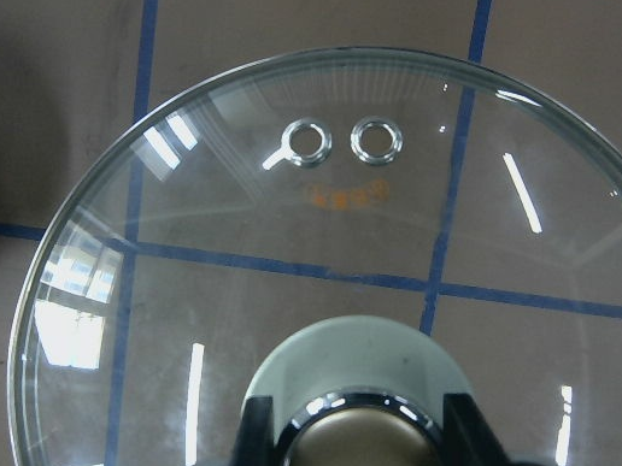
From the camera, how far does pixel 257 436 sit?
13.3 centimetres

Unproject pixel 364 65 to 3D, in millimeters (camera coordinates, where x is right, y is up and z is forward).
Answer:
(19, 60, 198)

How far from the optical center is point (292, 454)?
0.142 metres

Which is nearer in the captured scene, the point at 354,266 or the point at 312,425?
the point at 312,425

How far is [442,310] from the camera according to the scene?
427mm

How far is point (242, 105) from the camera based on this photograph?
0.206 metres

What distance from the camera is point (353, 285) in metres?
0.391

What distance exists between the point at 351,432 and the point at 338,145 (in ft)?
0.435

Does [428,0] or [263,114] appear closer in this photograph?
[263,114]

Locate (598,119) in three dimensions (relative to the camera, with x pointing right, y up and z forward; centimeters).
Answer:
(21.5, 8.5, 41.1)

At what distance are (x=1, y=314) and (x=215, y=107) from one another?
13.25 inches

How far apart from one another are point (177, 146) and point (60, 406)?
0.109 metres

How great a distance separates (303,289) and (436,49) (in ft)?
0.654

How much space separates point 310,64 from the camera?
0.198 metres

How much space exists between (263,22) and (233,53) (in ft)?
0.102

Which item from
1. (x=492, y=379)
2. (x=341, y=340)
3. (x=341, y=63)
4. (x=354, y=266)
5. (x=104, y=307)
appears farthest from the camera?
(x=492, y=379)

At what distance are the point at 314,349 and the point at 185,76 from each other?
29.9cm

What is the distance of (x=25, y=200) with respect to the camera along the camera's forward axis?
0.425 metres

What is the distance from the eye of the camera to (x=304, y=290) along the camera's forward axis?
1.287 ft

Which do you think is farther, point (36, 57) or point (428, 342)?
point (36, 57)

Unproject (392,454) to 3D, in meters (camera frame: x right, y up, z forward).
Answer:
(0.020, -0.055, 0.139)

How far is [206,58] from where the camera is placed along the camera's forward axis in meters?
0.403

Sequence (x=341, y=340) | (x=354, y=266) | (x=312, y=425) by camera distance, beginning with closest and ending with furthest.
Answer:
(x=312, y=425), (x=341, y=340), (x=354, y=266)
